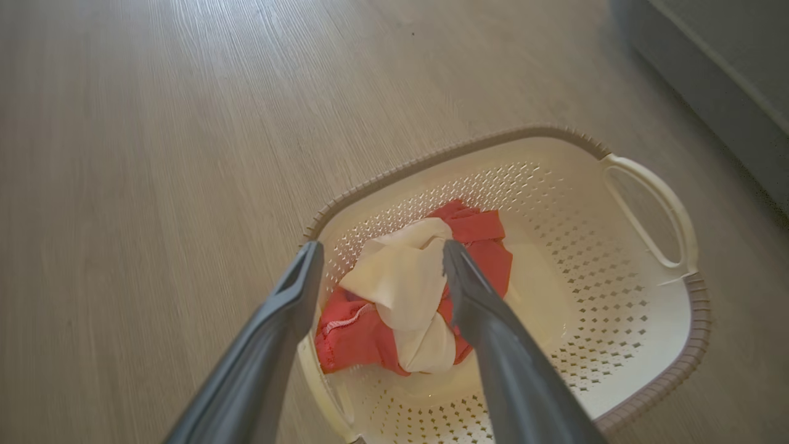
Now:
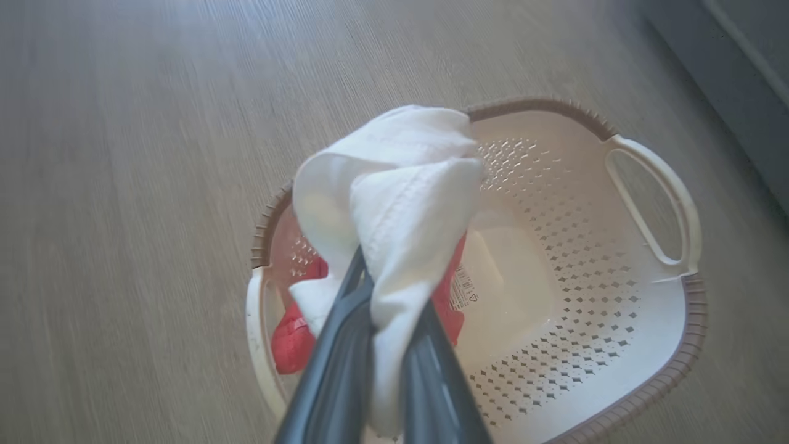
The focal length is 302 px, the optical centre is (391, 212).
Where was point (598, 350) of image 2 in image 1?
[614, 354]
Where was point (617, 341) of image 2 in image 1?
[632, 344]
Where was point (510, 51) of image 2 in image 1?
[510, 85]
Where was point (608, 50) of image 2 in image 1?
[601, 79]
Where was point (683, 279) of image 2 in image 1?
[685, 279]
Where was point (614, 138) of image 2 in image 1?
[608, 157]
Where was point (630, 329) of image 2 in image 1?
[642, 332]
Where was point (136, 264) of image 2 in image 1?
[178, 290]
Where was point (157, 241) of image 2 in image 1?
[197, 268]
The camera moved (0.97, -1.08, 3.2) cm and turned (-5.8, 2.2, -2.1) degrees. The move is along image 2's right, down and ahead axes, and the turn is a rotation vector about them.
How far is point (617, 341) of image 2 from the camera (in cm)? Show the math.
Same point in image 1: (632, 344)
Lens distortion: too large to triangulate
Depth by eye ~ 24.2 cm
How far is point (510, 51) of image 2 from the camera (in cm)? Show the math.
Same point in image 1: (510, 85)
Lens distortion: small
With the camera's turn undone = (510, 85) rotated by (5.8, -2.2, 2.1) degrees = (507, 54)
Shift in x = 507 - 510 = -3 px, too small to triangulate
Depth by eye ~ 44.6 cm
